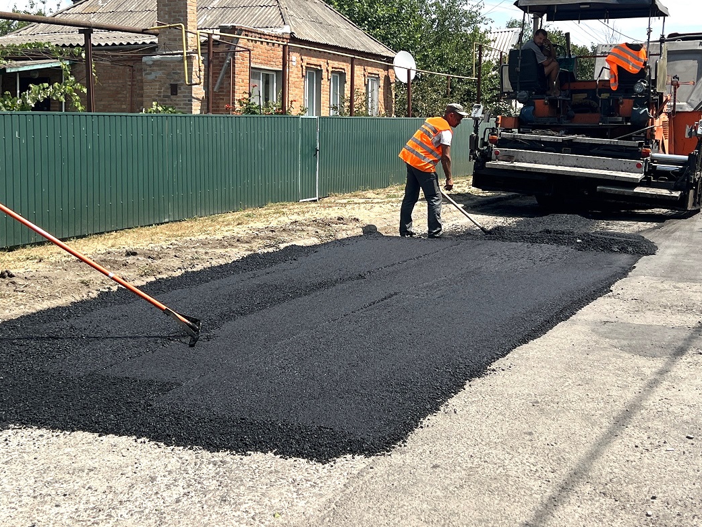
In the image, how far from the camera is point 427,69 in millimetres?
32052

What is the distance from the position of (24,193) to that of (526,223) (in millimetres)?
6582

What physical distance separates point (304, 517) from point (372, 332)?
9.14 ft

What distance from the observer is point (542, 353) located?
595 cm

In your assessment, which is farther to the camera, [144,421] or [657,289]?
[657,289]

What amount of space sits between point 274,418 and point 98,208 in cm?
699

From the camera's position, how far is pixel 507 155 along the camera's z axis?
13736 mm

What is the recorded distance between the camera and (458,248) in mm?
10161

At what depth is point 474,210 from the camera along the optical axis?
1452cm

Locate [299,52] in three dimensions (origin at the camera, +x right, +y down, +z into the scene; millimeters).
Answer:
(-1238, -5030, 21584)

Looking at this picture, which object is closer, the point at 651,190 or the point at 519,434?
the point at 519,434

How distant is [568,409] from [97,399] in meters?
2.39

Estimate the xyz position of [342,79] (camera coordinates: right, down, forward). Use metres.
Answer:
(-0.22, -4.94, 24.41)

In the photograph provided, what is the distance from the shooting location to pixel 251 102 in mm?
17329

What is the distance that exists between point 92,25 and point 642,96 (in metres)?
7.84

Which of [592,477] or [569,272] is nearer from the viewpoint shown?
[592,477]

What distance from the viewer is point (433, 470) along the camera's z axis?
397 centimetres

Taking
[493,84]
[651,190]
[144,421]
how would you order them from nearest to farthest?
[144,421] < [651,190] < [493,84]

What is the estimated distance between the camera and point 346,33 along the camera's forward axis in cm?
2592

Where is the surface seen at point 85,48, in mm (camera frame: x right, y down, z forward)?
(-3096, -2504, 10450)

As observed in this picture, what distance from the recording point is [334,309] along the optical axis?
6.91m

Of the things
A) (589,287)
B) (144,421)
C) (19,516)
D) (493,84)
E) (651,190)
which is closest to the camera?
(19,516)

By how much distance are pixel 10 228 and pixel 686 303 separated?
21.4ft
